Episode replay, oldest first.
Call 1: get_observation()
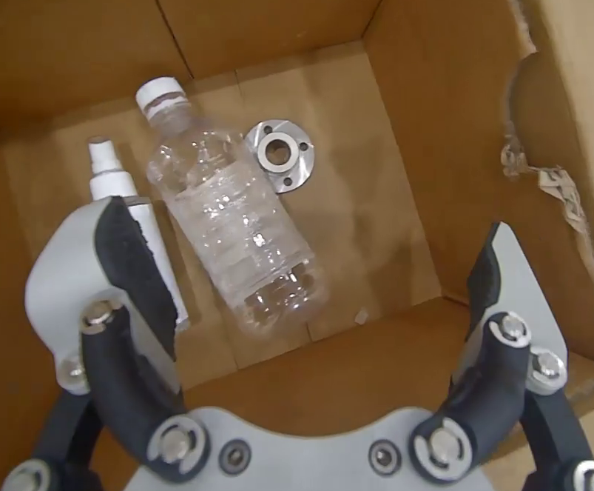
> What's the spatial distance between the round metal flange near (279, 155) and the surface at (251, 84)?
about 7.3 centimetres
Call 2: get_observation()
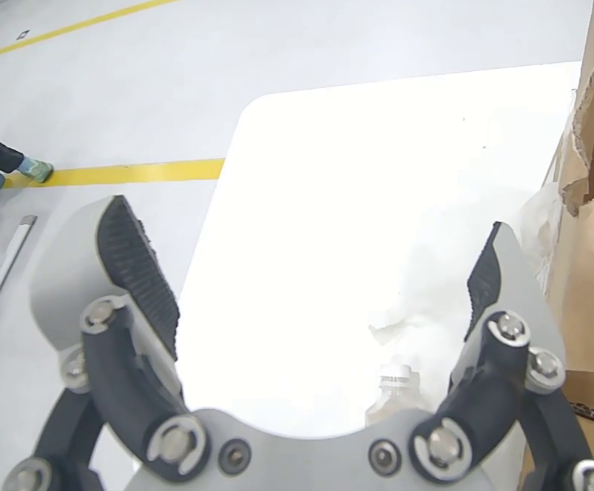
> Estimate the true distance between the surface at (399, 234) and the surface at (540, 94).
about 27.4 centimetres
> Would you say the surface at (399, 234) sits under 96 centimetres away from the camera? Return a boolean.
true
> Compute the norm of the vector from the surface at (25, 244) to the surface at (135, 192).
about 59.1 centimetres
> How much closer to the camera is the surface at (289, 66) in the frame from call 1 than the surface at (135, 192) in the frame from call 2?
119.9 centimetres
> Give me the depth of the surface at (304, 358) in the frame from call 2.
about 40.6 centimetres
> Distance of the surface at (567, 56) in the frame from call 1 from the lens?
about 15.1 centimetres
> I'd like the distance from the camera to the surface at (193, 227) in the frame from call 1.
about 27.2 centimetres
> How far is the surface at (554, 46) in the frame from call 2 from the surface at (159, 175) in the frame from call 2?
about 163.8 centimetres
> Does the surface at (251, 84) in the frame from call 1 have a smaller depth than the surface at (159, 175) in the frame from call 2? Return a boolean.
true
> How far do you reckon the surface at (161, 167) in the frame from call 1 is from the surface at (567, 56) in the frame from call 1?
about 26.3 centimetres
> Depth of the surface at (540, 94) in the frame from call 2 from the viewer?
about 43.1 centimetres
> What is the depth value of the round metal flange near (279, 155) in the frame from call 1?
about 30.7 centimetres
